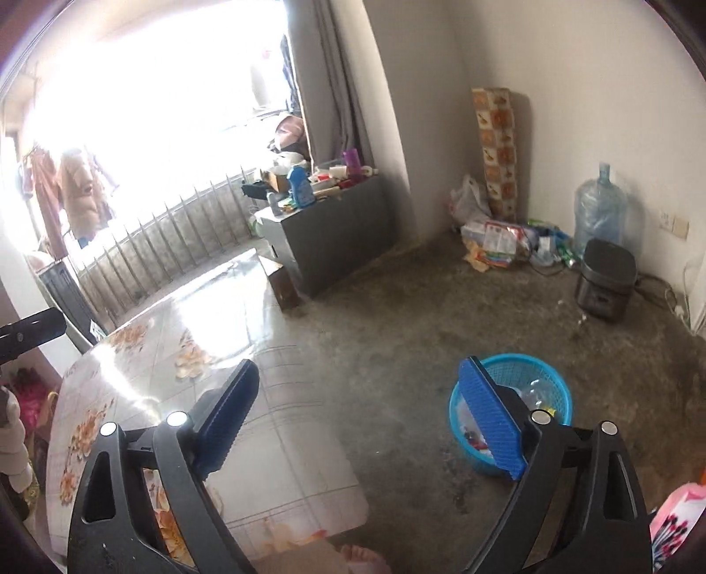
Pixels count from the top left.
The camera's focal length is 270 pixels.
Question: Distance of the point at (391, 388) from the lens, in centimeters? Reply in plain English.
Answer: The point at (391, 388) sits 78.2 cm from the camera.

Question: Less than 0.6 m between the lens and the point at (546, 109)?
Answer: no

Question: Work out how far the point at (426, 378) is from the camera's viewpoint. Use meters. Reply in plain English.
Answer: Relative to the camera, the point at (426, 378) sits at a depth of 0.780 m.

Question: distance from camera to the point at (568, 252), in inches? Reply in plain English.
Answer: From where the picture was taken, the point at (568, 252) is about 38.9 in away.

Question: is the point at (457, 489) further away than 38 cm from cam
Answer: yes

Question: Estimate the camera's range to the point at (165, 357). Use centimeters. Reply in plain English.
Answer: The camera is separated from the point at (165, 357) by 37.7 cm.

